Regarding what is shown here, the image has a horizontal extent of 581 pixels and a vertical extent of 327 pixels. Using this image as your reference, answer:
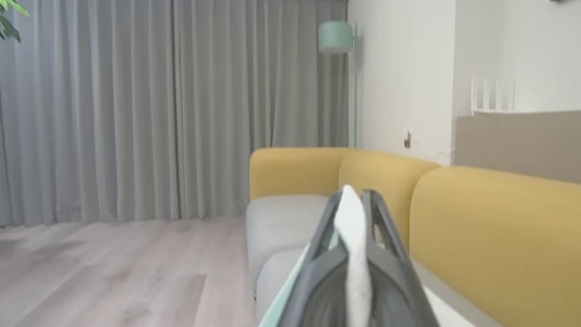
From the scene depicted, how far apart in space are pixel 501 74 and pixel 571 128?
0.77m

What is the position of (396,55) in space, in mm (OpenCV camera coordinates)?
(697, -718, 2383)

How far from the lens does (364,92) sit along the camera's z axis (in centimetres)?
307.9

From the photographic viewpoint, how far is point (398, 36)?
233.0 cm

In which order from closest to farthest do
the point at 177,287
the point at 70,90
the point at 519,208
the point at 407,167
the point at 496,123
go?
1. the point at 519,208
2. the point at 496,123
3. the point at 407,167
4. the point at 177,287
5. the point at 70,90

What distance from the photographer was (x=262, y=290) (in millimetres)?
1248

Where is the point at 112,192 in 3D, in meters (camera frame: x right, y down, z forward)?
(-1.502, 0.254, 3.450)

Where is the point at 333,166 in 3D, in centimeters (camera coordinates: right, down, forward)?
(31.2, 1.8, 266.2)

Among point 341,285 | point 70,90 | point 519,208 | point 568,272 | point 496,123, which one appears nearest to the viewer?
point 341,285

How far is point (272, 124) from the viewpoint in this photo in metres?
3.57

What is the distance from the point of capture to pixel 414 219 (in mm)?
1444

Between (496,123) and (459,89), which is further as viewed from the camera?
(459,89)

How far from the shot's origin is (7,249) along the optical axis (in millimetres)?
2711

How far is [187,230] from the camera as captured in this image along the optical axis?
10.082 feet

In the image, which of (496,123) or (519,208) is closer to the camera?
(519,208)

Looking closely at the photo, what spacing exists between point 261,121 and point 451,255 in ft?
8.61

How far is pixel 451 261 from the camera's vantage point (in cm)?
114.6

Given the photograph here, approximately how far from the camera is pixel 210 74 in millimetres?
3461

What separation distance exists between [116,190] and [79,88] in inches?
34.98

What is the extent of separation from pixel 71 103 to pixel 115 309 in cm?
220.1

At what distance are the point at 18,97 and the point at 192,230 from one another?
177.5cm

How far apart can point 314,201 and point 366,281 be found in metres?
2.29

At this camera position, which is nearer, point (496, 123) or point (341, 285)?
point (341, 285)
